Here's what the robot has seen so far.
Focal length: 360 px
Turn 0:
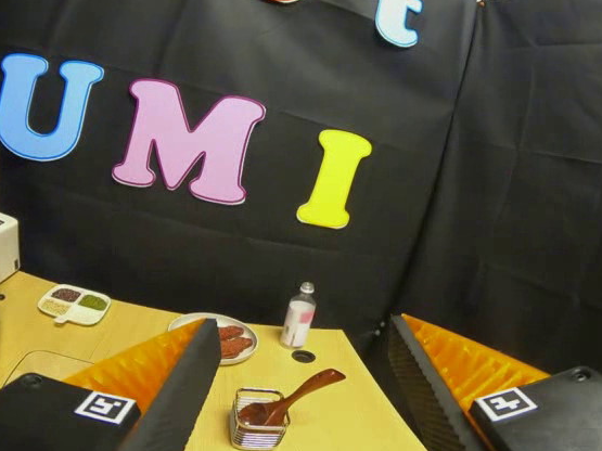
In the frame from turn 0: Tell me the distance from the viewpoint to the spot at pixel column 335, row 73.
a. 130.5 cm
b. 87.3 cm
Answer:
b
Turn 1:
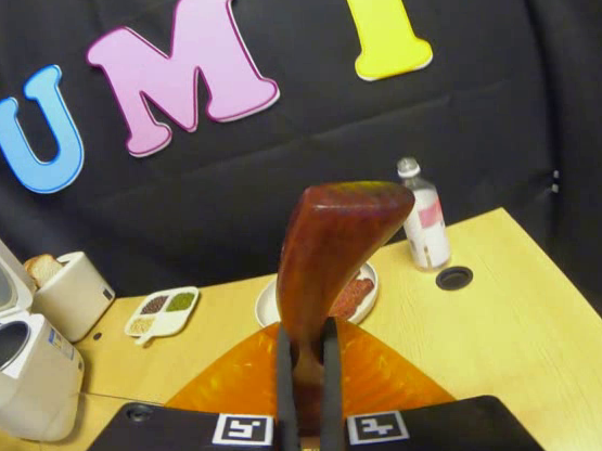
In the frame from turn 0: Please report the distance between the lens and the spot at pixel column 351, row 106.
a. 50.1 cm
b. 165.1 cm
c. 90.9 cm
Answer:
c
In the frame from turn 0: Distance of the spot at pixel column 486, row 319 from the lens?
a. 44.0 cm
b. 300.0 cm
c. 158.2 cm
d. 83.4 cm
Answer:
d
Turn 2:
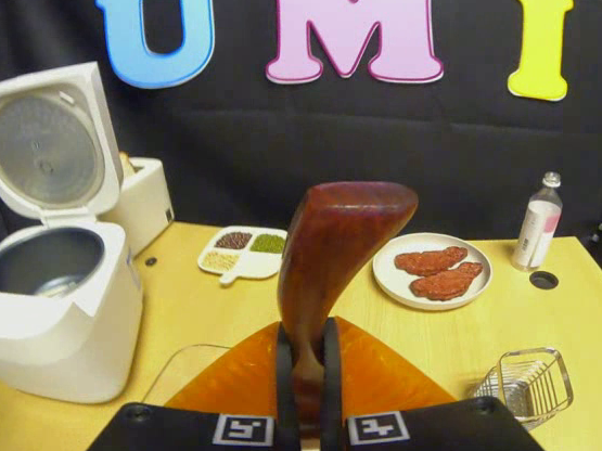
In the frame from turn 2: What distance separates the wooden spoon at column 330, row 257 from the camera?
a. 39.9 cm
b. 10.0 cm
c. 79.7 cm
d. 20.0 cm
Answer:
b
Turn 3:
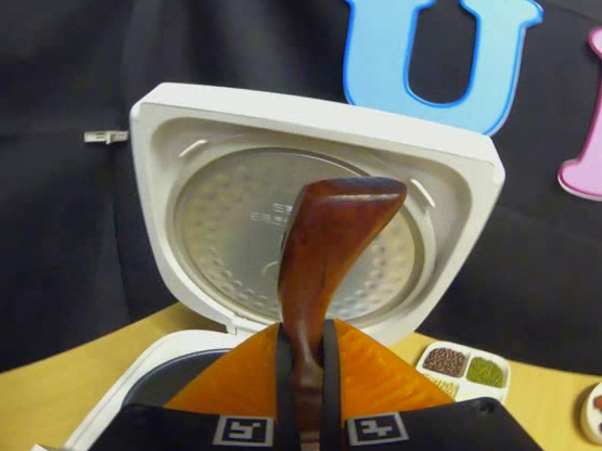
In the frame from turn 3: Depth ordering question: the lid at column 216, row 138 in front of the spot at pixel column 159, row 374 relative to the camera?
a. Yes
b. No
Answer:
a
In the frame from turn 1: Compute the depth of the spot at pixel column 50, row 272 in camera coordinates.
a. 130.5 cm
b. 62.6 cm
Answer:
b
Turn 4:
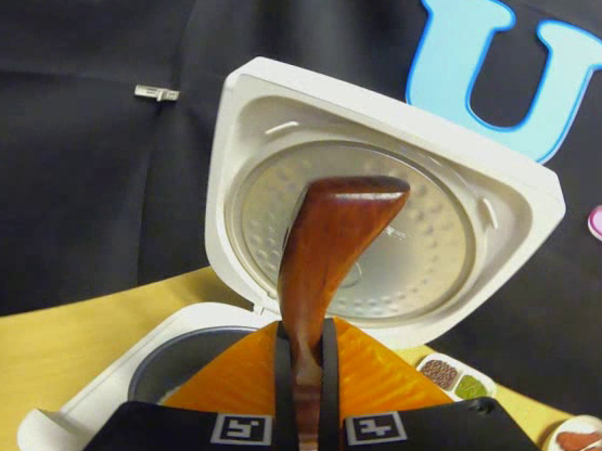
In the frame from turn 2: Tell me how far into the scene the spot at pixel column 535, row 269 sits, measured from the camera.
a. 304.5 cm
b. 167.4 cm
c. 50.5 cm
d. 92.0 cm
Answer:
c
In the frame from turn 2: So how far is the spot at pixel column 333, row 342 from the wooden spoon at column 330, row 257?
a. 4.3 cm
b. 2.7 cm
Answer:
a
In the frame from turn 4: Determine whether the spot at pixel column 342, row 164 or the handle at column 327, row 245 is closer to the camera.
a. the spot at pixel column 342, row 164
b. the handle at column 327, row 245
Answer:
b
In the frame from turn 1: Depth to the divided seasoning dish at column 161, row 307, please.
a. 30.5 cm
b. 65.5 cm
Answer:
b
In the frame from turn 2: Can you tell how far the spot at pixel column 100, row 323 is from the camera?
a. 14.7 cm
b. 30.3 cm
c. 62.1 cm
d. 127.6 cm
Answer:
b
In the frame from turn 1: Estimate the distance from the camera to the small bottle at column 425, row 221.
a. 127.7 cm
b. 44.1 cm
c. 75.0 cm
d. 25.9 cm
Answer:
b
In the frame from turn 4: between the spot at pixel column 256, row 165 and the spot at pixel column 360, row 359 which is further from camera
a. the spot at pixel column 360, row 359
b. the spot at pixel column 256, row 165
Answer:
b
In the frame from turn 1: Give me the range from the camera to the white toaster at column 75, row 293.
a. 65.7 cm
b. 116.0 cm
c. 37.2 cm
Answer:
a
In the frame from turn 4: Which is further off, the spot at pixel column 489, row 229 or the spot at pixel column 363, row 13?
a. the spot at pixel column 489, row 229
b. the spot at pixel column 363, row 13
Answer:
b
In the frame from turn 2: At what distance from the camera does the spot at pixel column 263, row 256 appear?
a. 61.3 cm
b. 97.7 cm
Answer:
a
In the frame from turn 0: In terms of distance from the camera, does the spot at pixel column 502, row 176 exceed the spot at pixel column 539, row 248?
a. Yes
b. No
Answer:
a
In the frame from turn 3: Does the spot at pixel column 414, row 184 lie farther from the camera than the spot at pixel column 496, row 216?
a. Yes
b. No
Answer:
b
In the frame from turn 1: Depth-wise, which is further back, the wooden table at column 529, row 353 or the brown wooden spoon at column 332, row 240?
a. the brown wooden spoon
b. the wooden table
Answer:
b
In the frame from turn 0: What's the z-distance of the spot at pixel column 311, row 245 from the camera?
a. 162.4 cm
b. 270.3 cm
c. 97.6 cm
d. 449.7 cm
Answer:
c
